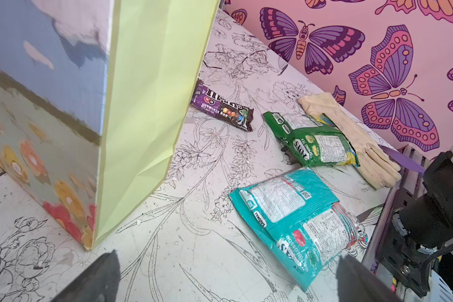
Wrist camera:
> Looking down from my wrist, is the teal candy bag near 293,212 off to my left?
no
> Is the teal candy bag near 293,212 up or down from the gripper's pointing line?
down
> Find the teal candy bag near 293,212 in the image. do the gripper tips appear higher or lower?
lower
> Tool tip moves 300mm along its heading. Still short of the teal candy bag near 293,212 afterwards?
no
